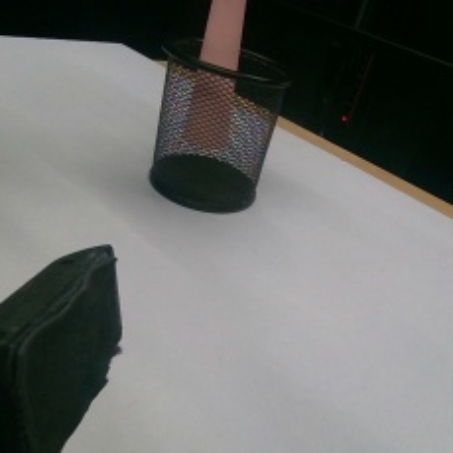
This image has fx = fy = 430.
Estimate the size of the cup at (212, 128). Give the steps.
Physical size ≈ 9.7 cm
Endpoints: (195, 209), (225, 69)
Size in pixels = sqrt((225 - 195)^2 + (209 - 69)^2) = 143 px
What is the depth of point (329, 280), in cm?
27.5
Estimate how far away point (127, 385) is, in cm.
17.4
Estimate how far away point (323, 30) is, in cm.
119.5
